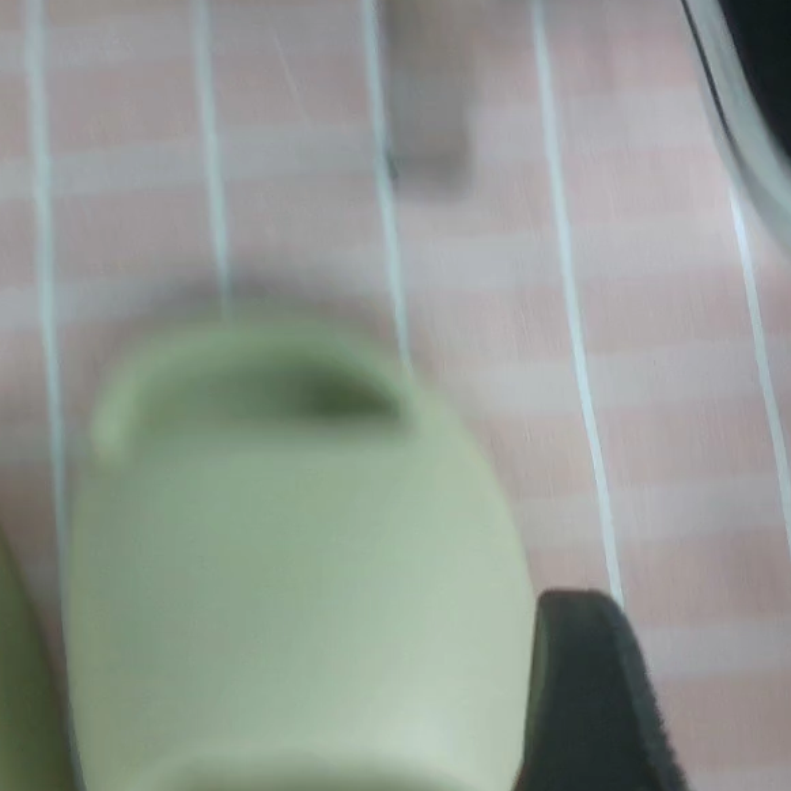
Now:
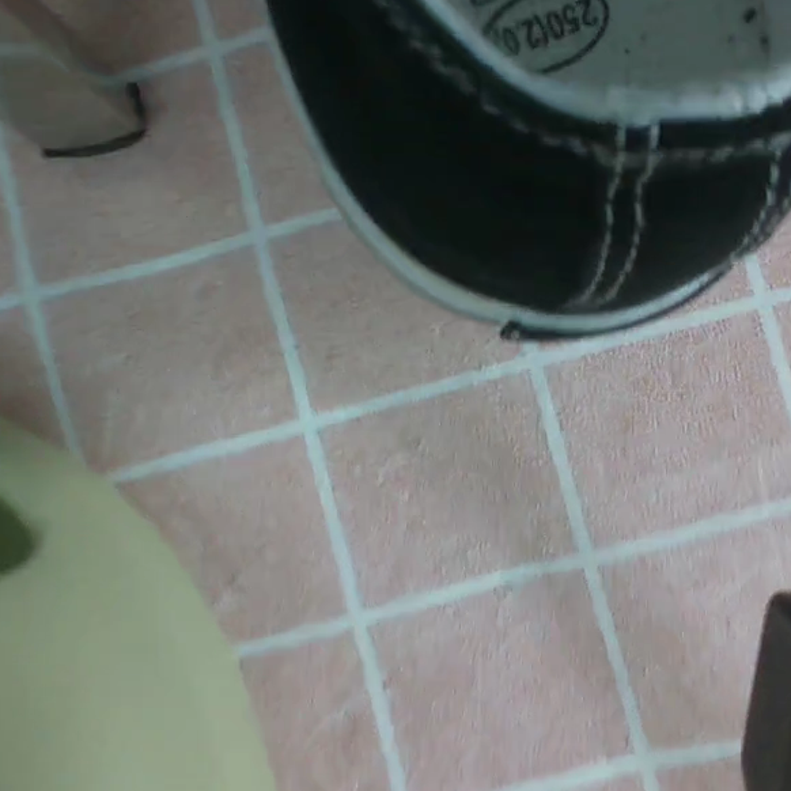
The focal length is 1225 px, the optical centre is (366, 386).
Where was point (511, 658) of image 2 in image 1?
[712, 539]
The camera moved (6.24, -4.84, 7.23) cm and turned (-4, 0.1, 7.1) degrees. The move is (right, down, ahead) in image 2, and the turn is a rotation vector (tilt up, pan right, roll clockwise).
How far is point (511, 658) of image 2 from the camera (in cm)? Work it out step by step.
In image 1: (712, 539)
Lens distortion: small
With the camera's turn undone = (712, 539) rotated by (4, -0.1, -7.1) degrees = (719, 409)
Parallax in y = 409 - 658 = -249 px
Pixels from centre = 409 - 386 = 23 px
Depth = (focal length * move down - pixels from centre * move ahead) / parallax = (1225 * (-4.84) - 23 * 7.23) / (-249) = (-5929 - 166.29) / (-249) = -6095.29 / (-249) = 24.5 cm
